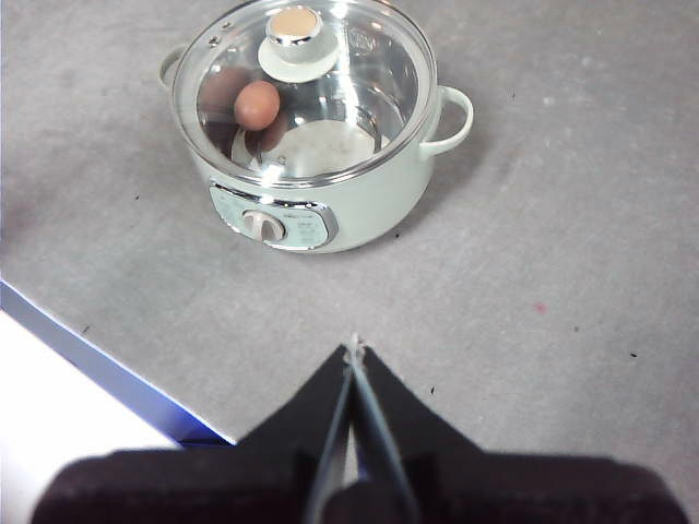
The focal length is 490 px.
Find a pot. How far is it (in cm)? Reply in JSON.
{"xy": [311, 120], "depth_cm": 54.8}
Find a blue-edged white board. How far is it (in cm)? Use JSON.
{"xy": [75, 415], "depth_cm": 46.1}
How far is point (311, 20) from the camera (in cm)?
39.6
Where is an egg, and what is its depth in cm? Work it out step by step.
Location: (258, 104)
Edge pixels: (239, 124), (276, 87)
Size in pixels = √((276 - 239)² + (124 - 87)²) = 52 px
True size ≈ 5.4 cm
Depth = focal length × true size / size in pixels = 490 × 5.4 / 52 = 50.9 cm
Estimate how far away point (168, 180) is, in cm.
57.0
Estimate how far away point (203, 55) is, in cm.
47.3
